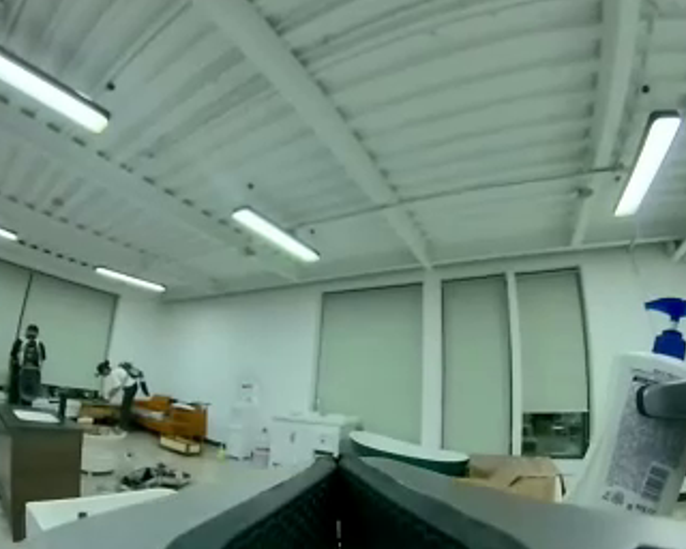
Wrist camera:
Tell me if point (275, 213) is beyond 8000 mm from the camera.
no

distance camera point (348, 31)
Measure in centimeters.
150.5

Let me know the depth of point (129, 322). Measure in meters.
5.982

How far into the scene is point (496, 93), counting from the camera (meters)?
1.805

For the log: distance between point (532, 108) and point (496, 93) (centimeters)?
29.5

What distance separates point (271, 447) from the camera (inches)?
146.3

